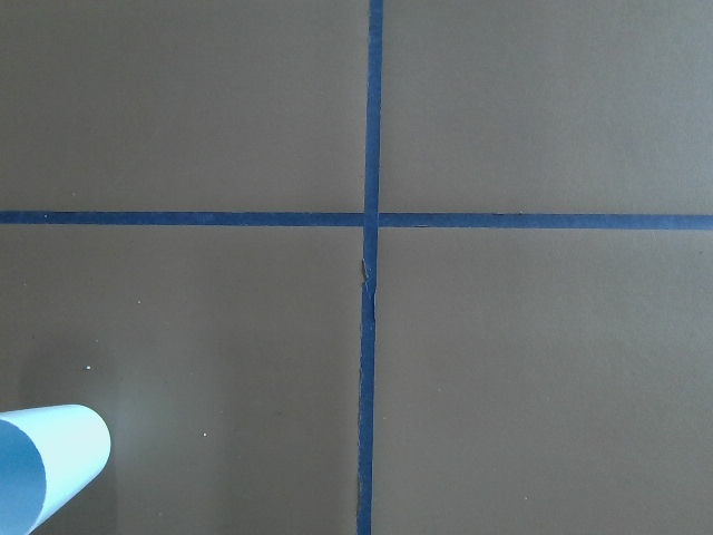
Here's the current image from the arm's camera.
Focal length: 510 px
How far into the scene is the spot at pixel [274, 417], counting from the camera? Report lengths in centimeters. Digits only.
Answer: 36.7
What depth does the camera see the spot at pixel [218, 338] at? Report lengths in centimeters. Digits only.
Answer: 37.3
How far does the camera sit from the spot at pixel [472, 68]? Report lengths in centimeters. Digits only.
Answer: 36.5
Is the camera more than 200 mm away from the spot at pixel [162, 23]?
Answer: Yes.
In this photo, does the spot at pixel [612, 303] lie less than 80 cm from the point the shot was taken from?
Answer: Yes.
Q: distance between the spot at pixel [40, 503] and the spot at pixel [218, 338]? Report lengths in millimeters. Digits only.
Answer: 142
